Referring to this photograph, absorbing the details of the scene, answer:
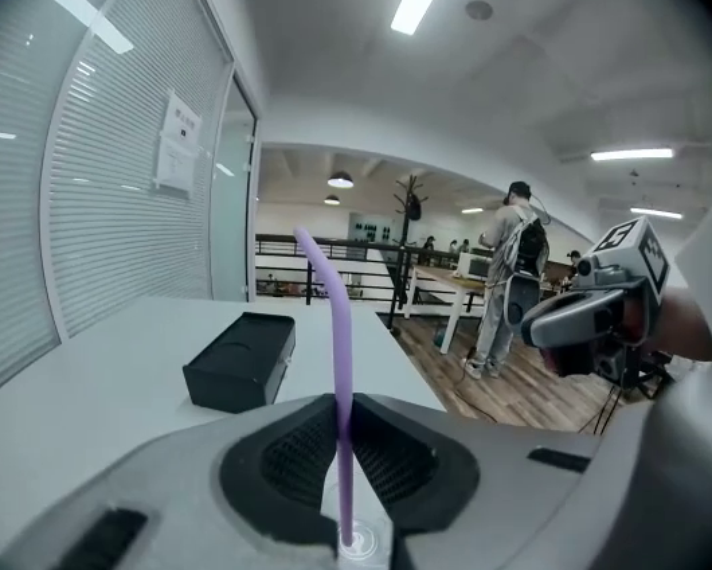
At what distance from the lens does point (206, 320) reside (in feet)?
1.82

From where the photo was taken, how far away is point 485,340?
1623 millimetres

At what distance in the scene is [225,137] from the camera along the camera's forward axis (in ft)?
4.13

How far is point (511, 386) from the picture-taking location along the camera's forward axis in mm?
1510

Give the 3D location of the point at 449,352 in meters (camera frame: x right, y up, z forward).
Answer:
(1.024, -0.728, 2.049)

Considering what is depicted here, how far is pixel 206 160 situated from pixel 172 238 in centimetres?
60.5

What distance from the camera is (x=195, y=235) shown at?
3.445 feet

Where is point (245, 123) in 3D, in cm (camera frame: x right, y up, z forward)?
(-110.2, 169.3, 160.7)

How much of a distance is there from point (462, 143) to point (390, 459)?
3.56 meters

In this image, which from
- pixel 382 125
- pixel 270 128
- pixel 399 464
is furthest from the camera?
pixel 382 125

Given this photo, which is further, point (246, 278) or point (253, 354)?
point (246, 278)

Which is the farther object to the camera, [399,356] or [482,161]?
[482,161]

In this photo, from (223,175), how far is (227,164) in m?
0.13

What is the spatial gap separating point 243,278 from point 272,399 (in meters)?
2.24

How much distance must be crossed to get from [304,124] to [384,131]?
1004 millimetres

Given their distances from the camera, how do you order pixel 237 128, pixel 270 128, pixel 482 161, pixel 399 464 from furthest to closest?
pixel 482 161
pixel 270 128
pixel 237 128
pixel 399 464

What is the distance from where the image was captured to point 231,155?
1.47 m

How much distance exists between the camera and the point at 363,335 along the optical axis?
619mm

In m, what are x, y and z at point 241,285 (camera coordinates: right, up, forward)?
(-1.304, 0.002, 2.101)

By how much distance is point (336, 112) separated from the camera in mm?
2098

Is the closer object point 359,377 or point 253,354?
point 253,354

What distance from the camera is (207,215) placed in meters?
1.17

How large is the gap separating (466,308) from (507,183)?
2225mm
